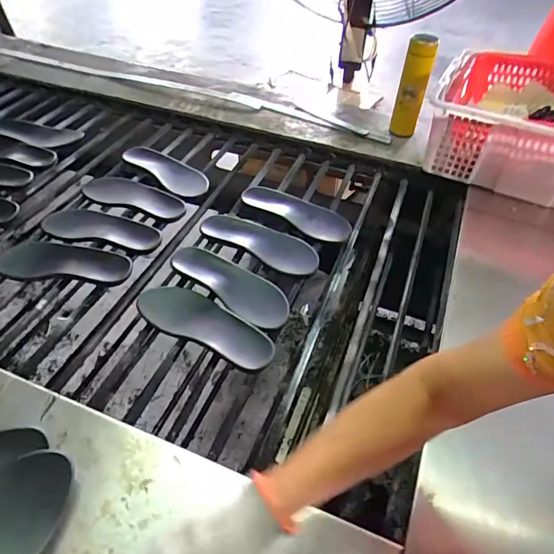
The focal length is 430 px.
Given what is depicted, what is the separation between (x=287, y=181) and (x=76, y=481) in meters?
0.776

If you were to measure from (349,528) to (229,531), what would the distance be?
0.196 m

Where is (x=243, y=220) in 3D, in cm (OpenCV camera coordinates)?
(-6.7, -11.4, 85.4)

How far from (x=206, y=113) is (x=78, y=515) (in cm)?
97.8

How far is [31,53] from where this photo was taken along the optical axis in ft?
4.387

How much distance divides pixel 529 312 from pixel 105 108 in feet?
4.072

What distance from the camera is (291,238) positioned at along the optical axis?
848 mm

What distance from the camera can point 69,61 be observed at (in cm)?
133.4

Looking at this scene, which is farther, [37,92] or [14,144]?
[37,92]

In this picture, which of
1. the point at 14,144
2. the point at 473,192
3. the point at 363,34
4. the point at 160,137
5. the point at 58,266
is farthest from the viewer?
the point at 363,34

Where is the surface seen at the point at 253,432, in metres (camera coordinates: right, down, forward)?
(-0.075, 0.496, 1.365)

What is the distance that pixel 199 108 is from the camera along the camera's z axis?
1164mm

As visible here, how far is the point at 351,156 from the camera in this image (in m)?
1.054

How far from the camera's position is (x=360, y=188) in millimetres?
1097

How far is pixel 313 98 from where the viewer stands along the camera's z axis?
4.734 ft

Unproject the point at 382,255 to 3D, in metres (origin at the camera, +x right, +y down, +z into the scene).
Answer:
(0.211, -0.042, 0.856)

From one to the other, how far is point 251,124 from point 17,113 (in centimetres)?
68.3

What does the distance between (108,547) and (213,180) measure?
1002mm

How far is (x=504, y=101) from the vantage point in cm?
105.0

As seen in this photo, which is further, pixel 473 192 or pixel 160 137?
pixel 160 137

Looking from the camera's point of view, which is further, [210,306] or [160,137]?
[160,137]

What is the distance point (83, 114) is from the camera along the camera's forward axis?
48.63 inches

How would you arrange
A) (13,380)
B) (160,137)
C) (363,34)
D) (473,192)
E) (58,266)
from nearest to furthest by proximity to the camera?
(13,380) → (58,266) → (473,192) → (160,137) → (363,34)
